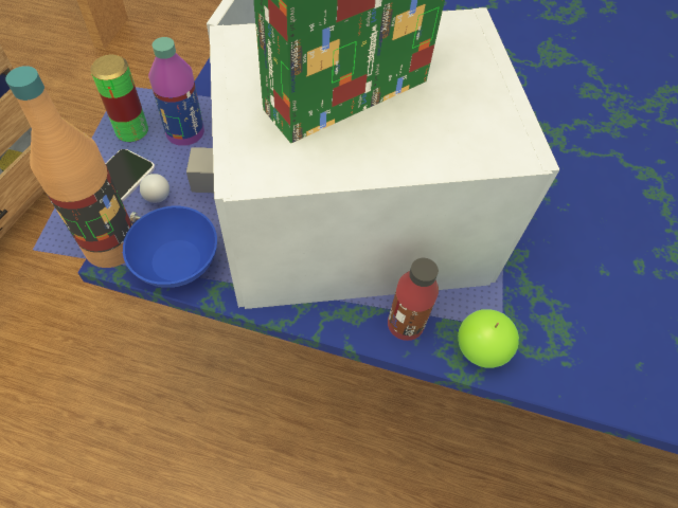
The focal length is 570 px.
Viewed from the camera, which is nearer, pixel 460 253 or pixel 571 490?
pixel 460 253

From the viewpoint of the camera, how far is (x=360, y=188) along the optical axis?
1.862ft

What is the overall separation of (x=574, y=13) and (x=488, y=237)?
68.9 centimetres

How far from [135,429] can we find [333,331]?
3.213 ft

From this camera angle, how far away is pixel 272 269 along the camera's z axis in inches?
26.48

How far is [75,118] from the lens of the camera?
81.23 inches

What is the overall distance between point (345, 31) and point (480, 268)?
0.360 m

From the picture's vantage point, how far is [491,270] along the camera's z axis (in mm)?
751

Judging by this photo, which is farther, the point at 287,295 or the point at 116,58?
the point at 116,58

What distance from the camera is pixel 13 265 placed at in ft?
5.641

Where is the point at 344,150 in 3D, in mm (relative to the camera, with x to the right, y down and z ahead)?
(6, -108, 594)

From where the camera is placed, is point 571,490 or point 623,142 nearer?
point 623,142

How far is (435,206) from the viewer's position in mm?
611

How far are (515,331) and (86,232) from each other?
1.775ft

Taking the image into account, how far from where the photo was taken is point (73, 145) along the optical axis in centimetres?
60.5

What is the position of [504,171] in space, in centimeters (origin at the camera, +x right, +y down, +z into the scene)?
(16.9, -8.4, 58.8)

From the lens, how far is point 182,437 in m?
1.472
